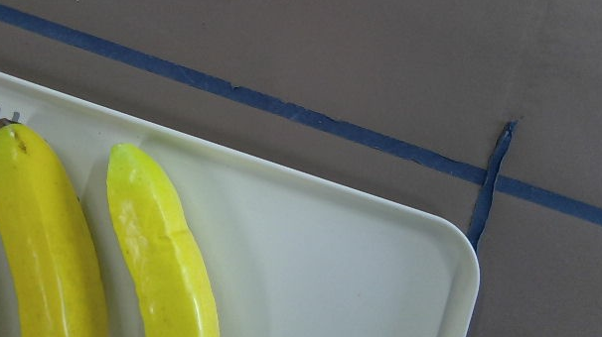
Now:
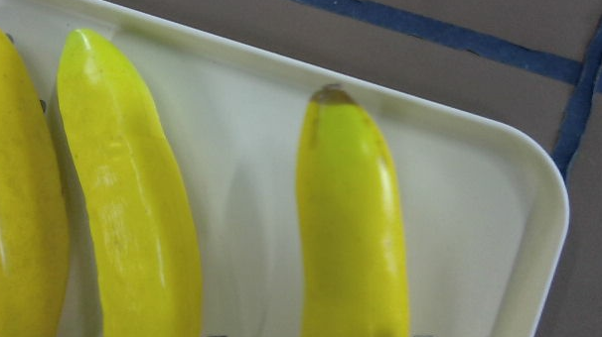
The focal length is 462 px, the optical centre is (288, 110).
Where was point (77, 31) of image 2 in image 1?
[120, 146]
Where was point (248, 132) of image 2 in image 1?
[255, 221]
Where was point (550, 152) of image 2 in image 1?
[467, 233]
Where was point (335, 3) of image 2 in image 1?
[319, 123]
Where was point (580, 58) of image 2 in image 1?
[485, 167]
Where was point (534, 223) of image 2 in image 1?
[458, 283]
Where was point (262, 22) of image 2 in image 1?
[264, 135]
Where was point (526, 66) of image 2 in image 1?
[451, 173]
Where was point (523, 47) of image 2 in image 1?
[449, 159]
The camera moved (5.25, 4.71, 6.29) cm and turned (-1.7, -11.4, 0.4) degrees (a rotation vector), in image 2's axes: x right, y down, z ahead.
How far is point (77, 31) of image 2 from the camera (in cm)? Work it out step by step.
Match in image 1: (120, 146)
Lens distortion: small
With the camera's turn undone = (120, 146) rotated by (1.7, 11.4, -0.4) degrees = (219, 132)
Parallax in x = 219 − 77 = 142 px
Pixels from centre = 219 − 288 = -69 px
Depth = (focal length × move right − pixels from centre × move ahead) / parallax = (462 × 5.25 − (-69) × 6.29) / 142 = (2425.5 − (-434.01)) / 142 = 2859.51 / 142 = 20.1 cm
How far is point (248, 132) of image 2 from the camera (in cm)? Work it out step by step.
Match in image 1: (255, 221)
Lens distortion: small
With the camera's turn undone = (255, 221) rotated by (1.7, 11.4, -0.4) degrees = (348, 207)
Parallax in x = 348 − 248 = 100 px
Pixels from centre = 348 − 288 = 60 px
Depth = (focal length × move right − pixels from centre × move ahead) / parallax = (462 × 5.25 − 60 × 6.29) / 100 = (2425.5 − 377.4) / 100 = 2048.1 / 100 = 20.5 cm
